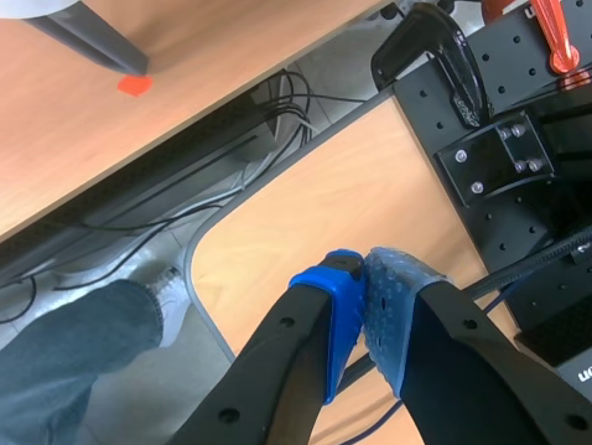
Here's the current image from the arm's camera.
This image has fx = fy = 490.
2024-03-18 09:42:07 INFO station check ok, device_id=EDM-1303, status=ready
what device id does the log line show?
the device id in the log line is EDM-1303.
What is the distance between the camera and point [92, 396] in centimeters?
126.1cm.
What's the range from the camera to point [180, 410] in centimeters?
127.2cm.
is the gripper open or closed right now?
closed, fingertips together
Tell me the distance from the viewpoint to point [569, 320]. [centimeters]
41.1cm.
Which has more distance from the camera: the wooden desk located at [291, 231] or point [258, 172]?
Point [258, 172].
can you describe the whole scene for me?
a gripper with blue-tipped black fingers hangs over a light wood-look surface with a rounded corner, with black perforated metal plates and a clamp-like handle to the right. another wood-look tabletop runs across the top left, with black cables in the gap between them. someone's leg in dark bluish trousers and a light shoe shows at the lower left on a grey floor.
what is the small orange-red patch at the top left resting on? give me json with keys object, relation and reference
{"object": "small orange-red patch", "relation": "on", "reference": "wood-look tabletop"}
